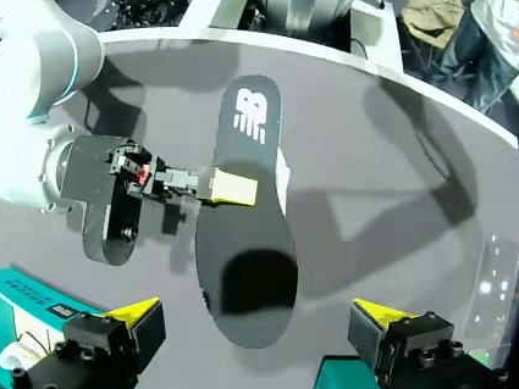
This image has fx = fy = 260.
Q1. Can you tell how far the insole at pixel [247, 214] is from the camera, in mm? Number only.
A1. 222

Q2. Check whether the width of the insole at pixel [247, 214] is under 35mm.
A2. no

